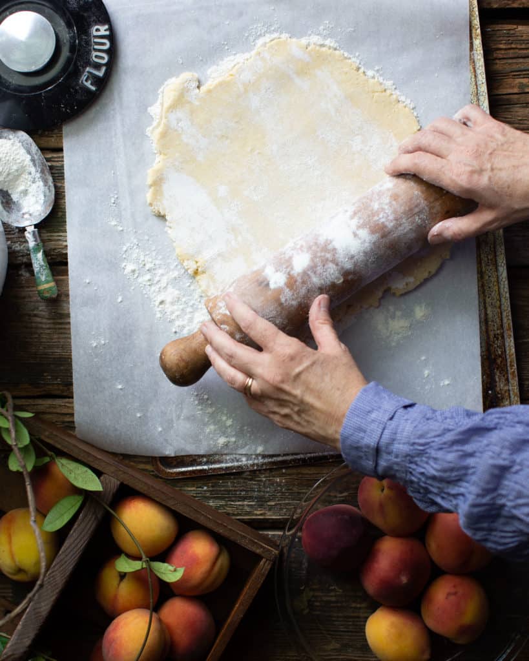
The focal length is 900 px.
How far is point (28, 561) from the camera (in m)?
0.897
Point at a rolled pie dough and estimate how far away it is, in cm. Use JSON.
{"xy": [272, 158], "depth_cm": 98.3}
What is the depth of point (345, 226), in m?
0.898
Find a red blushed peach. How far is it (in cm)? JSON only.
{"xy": [389, 507], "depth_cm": 86.3}
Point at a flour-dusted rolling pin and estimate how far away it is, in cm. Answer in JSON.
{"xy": [324, 266], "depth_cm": 89.2}
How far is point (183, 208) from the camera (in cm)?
98.3
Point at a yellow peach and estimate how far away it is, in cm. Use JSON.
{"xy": [143, 525], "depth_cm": 89.9}
